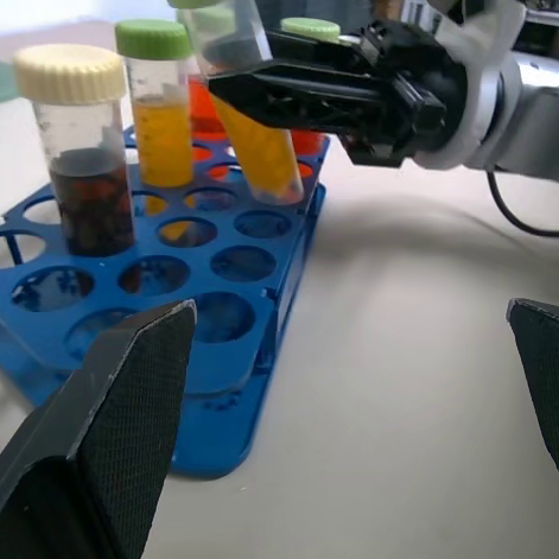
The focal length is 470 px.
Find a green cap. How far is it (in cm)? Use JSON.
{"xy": [319, 30], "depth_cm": 26.2}
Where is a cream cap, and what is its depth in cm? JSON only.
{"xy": [69, 75], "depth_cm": 15.7}
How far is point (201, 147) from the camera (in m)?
0.304
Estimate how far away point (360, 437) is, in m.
0.188
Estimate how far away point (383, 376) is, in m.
0.215
